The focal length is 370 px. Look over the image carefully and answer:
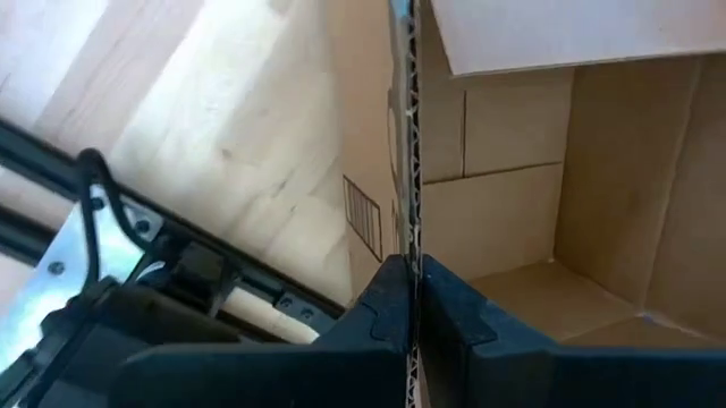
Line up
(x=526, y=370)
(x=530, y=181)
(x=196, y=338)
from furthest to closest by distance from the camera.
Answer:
(x=530, y=181) > (x=196, y=338) > (x=526, y=370)

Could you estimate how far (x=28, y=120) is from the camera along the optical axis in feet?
0.779

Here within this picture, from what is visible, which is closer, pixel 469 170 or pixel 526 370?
pixel 526 370

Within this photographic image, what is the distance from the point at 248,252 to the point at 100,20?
184mm

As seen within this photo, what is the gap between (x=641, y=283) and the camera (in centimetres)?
26.8

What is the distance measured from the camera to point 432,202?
0.992 feet

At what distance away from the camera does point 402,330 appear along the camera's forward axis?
0.061 meters

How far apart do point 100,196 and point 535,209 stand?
13.34 inches

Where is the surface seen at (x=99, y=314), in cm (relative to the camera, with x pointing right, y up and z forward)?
(-11.5, -4.6, 15.7)

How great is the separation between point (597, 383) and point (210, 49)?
0.278 m

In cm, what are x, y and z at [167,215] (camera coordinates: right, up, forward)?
(-14.2, -0.6, 26.0)

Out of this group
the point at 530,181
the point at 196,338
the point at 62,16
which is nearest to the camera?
the point at 196,338

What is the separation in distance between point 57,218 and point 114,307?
142 mm

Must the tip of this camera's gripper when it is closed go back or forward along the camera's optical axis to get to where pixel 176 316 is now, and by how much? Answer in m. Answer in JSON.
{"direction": "forward", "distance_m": 0.058}

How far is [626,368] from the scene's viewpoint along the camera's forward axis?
34 millimetres

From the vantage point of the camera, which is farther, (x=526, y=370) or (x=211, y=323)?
(x=211, y=323)

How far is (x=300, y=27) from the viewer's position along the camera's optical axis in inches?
10.08

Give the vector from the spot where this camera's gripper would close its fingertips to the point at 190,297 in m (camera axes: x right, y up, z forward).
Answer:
(-0.114, -0.034, 0.106)

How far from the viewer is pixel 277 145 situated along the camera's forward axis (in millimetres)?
277

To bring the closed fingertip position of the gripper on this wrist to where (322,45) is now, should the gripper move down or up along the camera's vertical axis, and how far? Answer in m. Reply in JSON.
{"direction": "up", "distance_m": 0.135}

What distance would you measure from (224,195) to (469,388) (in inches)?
10.21

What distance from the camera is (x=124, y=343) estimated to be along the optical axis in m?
0.144

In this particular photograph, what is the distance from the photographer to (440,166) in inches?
11.57

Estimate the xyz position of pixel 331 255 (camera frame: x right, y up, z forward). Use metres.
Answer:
(-0.029, -0.041, 0.314)

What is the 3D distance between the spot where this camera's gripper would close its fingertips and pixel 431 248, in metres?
0.214

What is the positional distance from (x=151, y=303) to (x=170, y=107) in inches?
5.87
